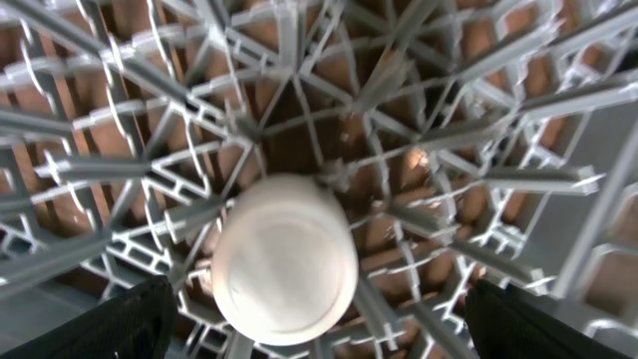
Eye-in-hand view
> Check whether the distance from the camera to pixel x=73, y=84 exceeds 10 cm. Reply YES or NO.
YES.
> Estimate the true distance between pixel x=229, y=195 and pixel x=410, y=302. [cm]
14.9 cm.
> Tell me how far into the scene pixel x=410, y=302 sits, measured from the camera. [cm]
23.5 cm.
> Work out how far pixel x=73, y=84 is from pixel x=327, y=299. [cm]
21.6 cm.
> What's the depth to pixel x=104, y=81? [cm]
21.0 cm.
> which is deeper pixel x=327, y=299 or pixel x=179, y=186
Pixel x=179, y=186.
